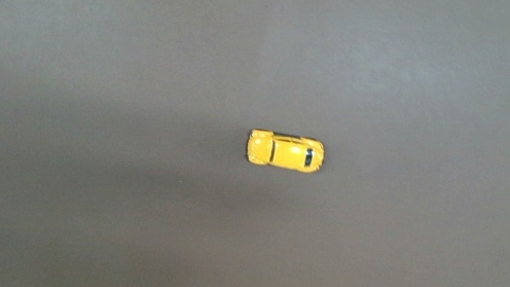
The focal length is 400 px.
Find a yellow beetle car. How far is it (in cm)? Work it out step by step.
Position in the image: (297, 153)
Edge pixels: (248, 144), (323, 158)
Apparent size = sqrt((323 - 248)**2 + (158 - 144)**2) = 76 px
Real size ~ 10.3 cm
Distance from the camera = focal length * real size / apparent size = 400 * 10.3 / 76 = 54.2 cm
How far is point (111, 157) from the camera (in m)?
0.584
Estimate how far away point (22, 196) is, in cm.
60.1
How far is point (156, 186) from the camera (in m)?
0.589
